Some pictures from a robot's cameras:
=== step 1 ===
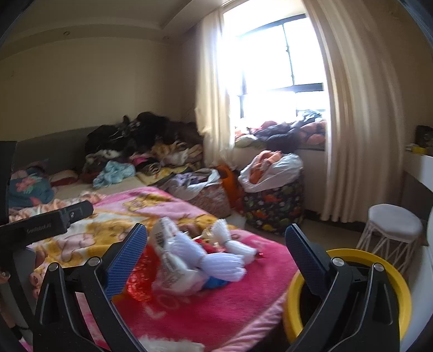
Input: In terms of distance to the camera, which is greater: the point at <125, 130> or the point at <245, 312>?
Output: point at <125, 130>
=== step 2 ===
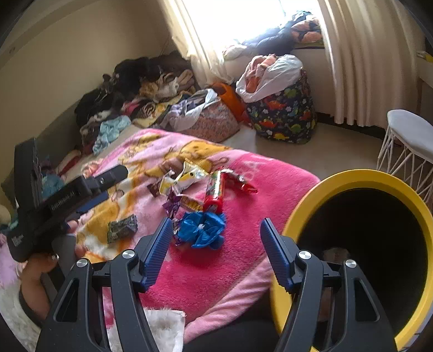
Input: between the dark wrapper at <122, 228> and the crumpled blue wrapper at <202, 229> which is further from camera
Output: dark wrapper
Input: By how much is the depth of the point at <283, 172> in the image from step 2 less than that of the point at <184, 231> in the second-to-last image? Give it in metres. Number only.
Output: 0.15
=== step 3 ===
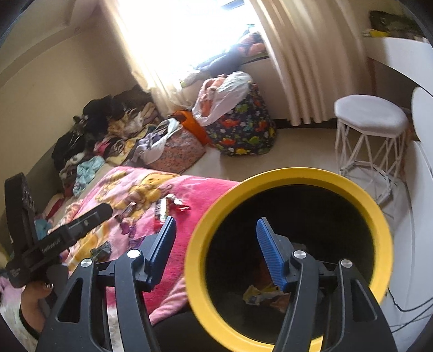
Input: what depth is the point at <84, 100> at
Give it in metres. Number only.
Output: 1.75
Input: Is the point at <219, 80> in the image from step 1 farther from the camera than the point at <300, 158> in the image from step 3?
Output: Yes.
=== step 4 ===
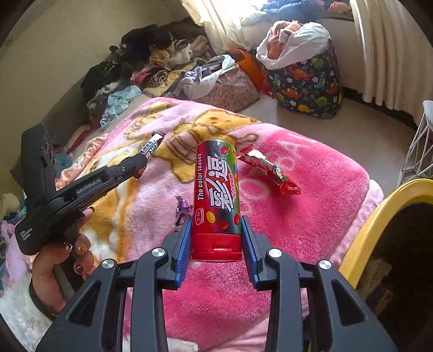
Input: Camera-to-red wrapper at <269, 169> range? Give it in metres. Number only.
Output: 0.20
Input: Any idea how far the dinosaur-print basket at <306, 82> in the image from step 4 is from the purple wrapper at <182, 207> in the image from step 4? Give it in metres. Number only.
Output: 0.97
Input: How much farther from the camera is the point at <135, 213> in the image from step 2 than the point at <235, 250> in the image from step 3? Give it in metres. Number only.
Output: 0.06
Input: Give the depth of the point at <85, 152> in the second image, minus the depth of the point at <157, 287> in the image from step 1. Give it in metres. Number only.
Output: 1.03
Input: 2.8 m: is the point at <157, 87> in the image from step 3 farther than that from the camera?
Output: No.
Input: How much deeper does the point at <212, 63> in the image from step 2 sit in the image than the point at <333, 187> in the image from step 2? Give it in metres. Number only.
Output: 1.22
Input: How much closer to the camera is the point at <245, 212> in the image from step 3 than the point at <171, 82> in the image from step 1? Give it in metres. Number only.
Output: 2.27
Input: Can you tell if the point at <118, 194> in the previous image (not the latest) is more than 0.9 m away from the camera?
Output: No.
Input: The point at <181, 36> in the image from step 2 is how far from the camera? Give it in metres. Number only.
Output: 1.41
